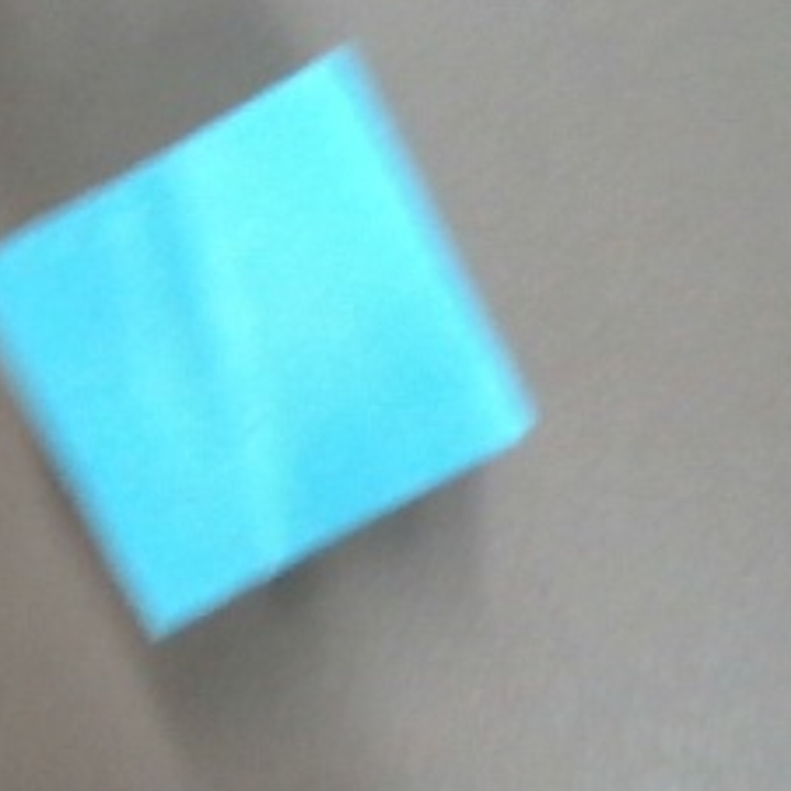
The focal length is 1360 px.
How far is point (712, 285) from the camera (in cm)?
23.9
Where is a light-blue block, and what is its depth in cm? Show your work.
Position in the image: (250, 344)
Edges: (50, 453), (446, 235)
Size in the image = sqrt((446 - 50)^2 + (453 - 235)^2) = 452 px
Actual size ≈ 6.3 cm
Distance = focal length * actual size / size in the image = 1360 * 6.3 / 452 = 19.0 cm
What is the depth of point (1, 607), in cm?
25.8
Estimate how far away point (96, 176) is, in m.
0.24
